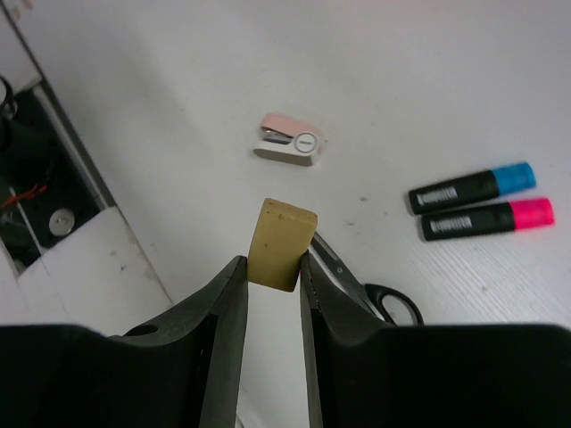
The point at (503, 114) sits 33 centimetres from the camera.
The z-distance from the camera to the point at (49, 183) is 39 centimetres.
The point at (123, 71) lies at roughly 41 centimetres from the camera.
